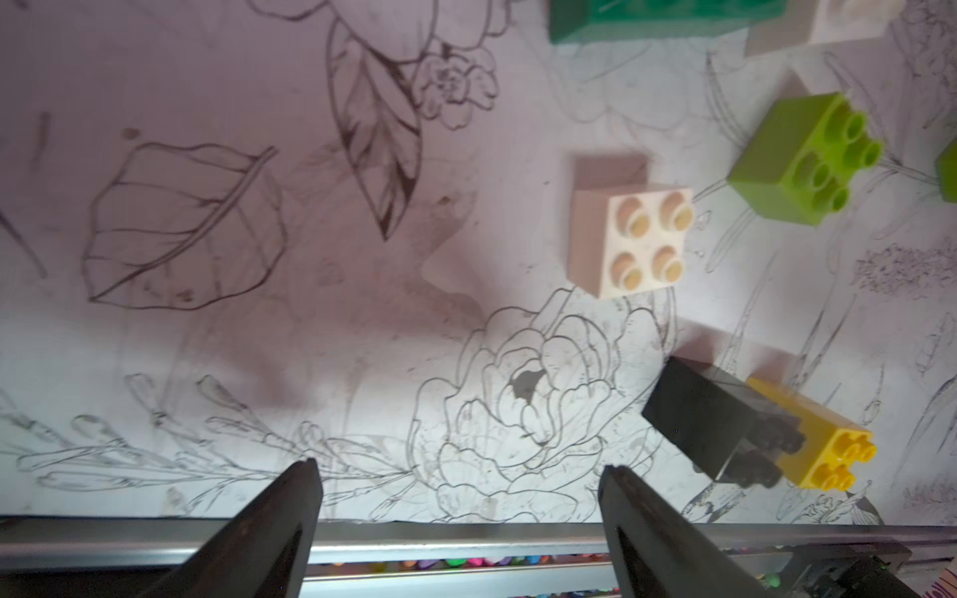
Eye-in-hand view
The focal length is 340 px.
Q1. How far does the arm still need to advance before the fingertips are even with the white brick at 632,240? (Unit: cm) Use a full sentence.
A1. Looking down the gripper's axis, the fingertips are behind the white brick at 632,240 by 3.9 cm.

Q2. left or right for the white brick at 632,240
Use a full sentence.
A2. In this image, the white brick at 632,240 sits on the gripper's right.

